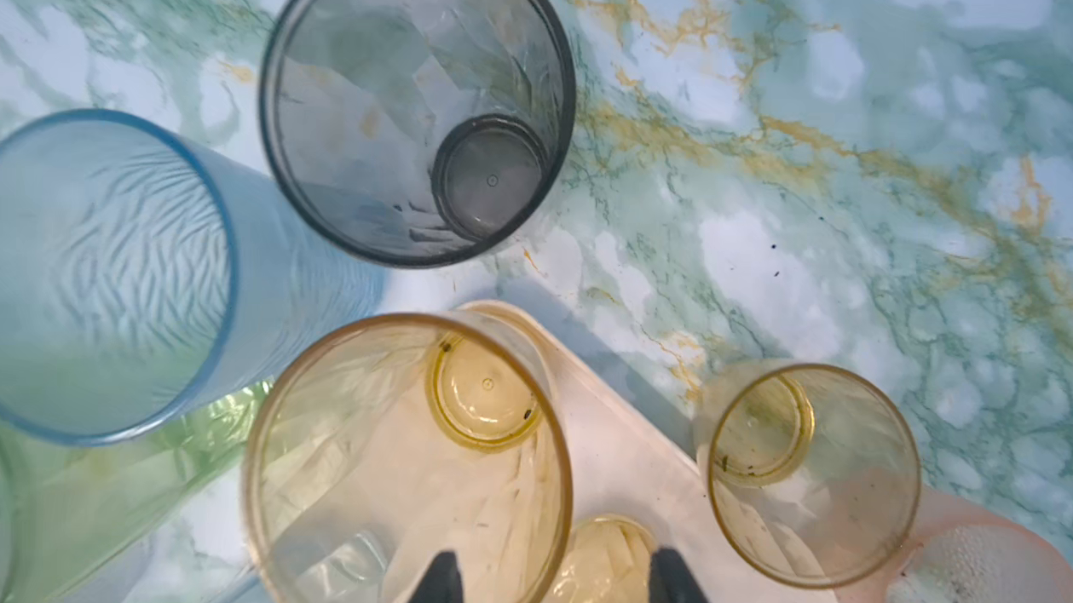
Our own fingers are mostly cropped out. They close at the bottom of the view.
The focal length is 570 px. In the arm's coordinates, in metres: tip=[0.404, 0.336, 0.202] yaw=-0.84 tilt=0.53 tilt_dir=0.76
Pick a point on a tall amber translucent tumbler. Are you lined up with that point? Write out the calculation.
Tall amber translucent tumbler: pixel (805, 445)
Spot straight below the gripper: (551, 485)
Offset right in the image ≈ 0.118 m
Offset up in the image ≈ -0.024 m, after correcting for the viewing angle (in raw pixels, the point is above the landing spot)
Image right, in the arm's axes = (cos(yaw), sin(yaw)) = (cos(-0.84), sin(-0.84)) = (0.667, -0.745)
Image up, in the arm's axes = (-sin(yaw), cos(yaw)) = (0.745, 0.667)
Move = offset right * image right + offset up * image up = 0.118 * (0.667, -0.745) + (-0.024) * (0.745, 0.667) = (0.061, -0.104) m
Target = tip + move = (0.404, 0.336) + (0.061, -0.104) = (0.465, 0.232) m
Distance to move = sqrt(0.061^2 + (-0.104)^2) = 0.121 m
Lined up (within 0.02 m)? 0.121 >= 0.02, so no
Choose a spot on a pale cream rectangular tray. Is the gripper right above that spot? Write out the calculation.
Pale cream rectangular tray: pixel (635, 470)
Spot straight below the gripper: (551, 485)
Offset right in the image ≈ 0.039 m
Offset up in the image ≈ -0.038 m, after correcting for the viewing angle (in raw pixels, the point is above the landing spot)
Image right, in the arm's axes = (cos(yaw), sin(yaw)) = (cos(-0.84), sin(-0.84)) = (0.667, -0.745)
Image up, in the arm's axes = (-sin(yaw), cos(yaw)) = (0.745, 0.667)
Move = offset right * image right + offset up * image up = 0.039 * (0.667, -0.745) + (-0.038) * (0.745, 0.667) = (-0.002, -0.054) m
Target = tip + move = (0.404, 0.336) + (-0.002, -0.054) = (0.402, 0.282) m
Distance to move = sqrt((-0.002)^2 + (-0.054)^2) = 0.054 m
Lined up (within 0.02 m)? 0.054 >= 0.02, so no
